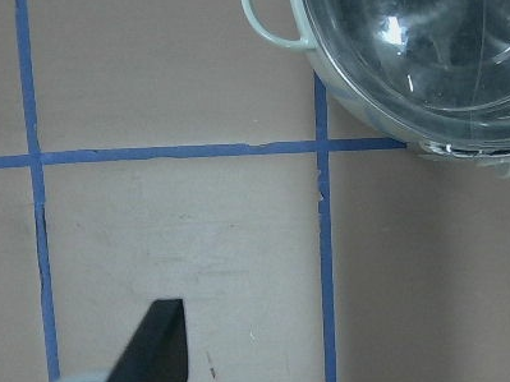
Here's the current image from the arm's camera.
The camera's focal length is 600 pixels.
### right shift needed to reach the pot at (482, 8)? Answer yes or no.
Yes.

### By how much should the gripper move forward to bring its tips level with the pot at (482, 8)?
305 mm.

